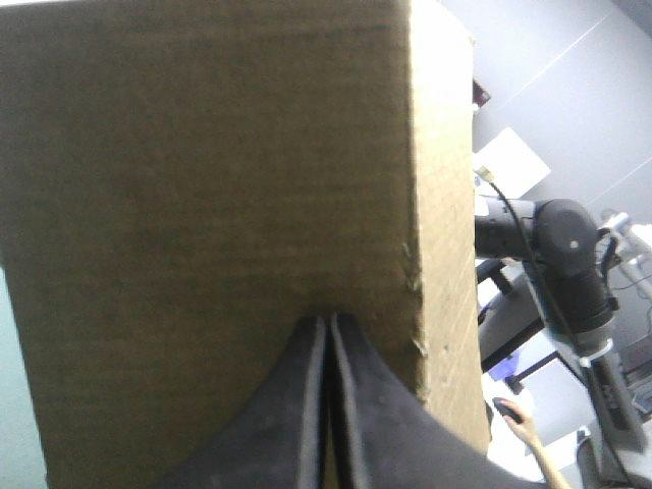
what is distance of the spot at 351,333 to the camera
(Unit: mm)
Maybe 104 millimetres.
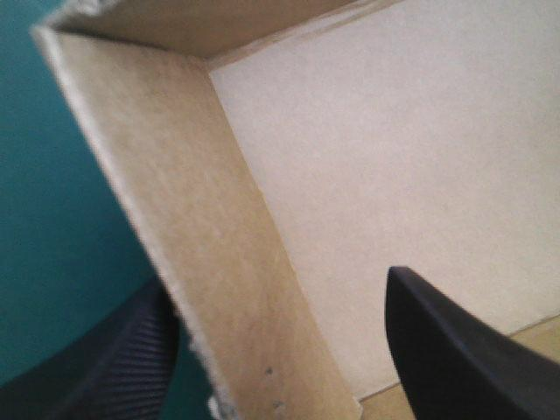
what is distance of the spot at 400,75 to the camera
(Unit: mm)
Maybe 198 millimetres.
